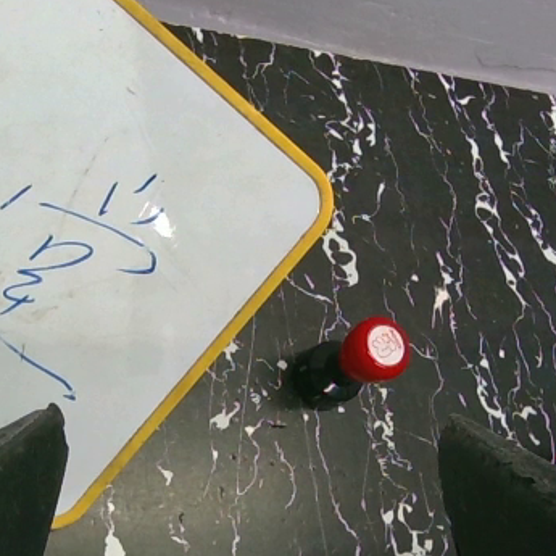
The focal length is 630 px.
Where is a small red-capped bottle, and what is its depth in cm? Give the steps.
Pixel: (329, 374)
Opposite edges: (340, 342), (362, 386)
Apparent span = √((362 - 340)² + (386 - 342)²) = 49 px
Actual span ≈ 2.8 cm
Distance = focal length × actual span / apparent span = 630 × 2.8 / 49 = 36.0 cm
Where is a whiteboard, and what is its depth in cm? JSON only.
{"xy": [21, 210], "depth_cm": 27.2}
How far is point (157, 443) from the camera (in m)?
0.35
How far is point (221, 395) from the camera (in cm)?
37.7
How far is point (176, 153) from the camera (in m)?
0.27
